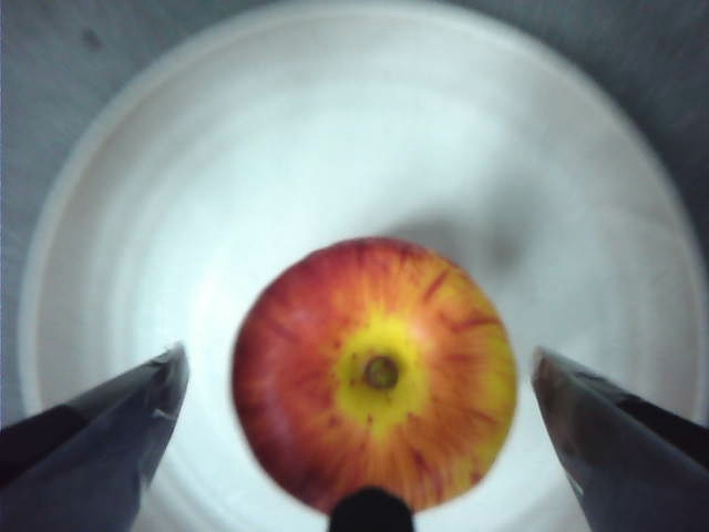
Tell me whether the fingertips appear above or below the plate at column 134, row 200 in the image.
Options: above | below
below

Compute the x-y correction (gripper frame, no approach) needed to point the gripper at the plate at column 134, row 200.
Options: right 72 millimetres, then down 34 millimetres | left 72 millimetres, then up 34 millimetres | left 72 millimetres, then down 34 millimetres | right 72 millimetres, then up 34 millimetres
left 72 millimetres, then up 34 millimetres

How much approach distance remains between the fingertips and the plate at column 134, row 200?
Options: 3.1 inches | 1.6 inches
1.6 inches

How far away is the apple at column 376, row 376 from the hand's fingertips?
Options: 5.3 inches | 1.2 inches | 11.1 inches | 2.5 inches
1.2 inches

